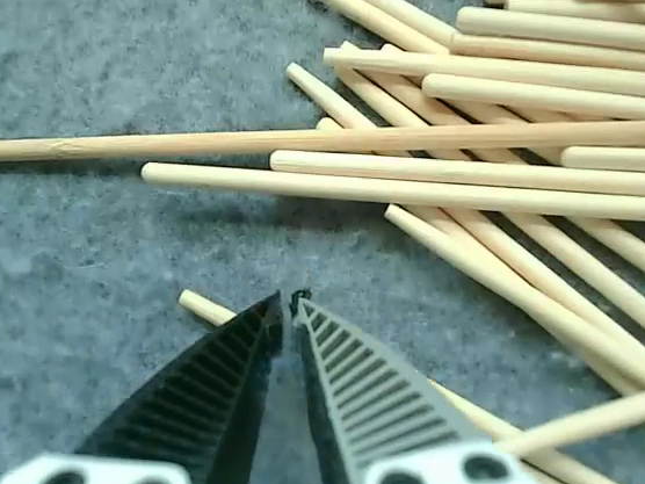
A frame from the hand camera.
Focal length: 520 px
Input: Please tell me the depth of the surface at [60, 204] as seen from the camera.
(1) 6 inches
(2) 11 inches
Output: 1
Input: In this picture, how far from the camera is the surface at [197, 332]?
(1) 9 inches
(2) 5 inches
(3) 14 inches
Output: 2
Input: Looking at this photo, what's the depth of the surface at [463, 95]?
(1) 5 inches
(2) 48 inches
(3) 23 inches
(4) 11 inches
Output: 1
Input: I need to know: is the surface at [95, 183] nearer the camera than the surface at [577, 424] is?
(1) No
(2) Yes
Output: 1
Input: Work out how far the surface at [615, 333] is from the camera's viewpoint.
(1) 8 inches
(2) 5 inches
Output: 2
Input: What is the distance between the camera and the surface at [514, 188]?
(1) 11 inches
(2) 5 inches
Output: 2
